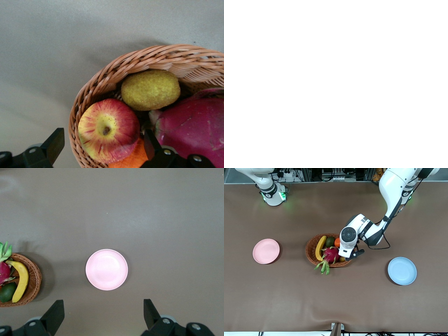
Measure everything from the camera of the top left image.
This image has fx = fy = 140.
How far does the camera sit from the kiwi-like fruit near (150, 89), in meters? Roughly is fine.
0.14 m.
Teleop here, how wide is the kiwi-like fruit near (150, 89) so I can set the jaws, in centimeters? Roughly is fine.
4 cm.
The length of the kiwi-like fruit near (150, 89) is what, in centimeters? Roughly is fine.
6 cm.
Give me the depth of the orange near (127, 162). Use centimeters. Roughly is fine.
15 cm.
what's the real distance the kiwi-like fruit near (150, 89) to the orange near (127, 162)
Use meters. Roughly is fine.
0.09 m.
